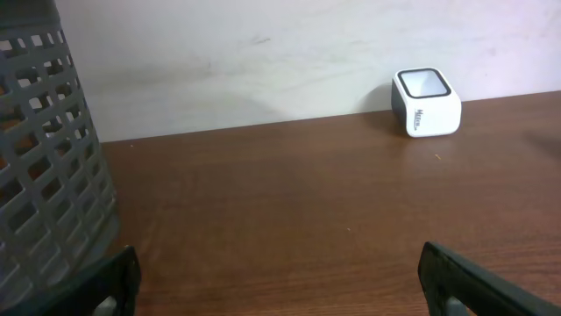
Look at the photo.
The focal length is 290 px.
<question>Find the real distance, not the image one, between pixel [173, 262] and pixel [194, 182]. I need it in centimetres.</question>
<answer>16.5</answer>
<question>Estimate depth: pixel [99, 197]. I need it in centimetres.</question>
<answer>33.4</answer>
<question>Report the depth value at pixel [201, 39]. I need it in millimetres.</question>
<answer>555</answer>
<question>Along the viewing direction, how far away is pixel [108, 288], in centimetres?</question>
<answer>8.0</answer>
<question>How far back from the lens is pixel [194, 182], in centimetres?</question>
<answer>46.5</answer>
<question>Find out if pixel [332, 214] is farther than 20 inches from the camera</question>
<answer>Nope.</answer>
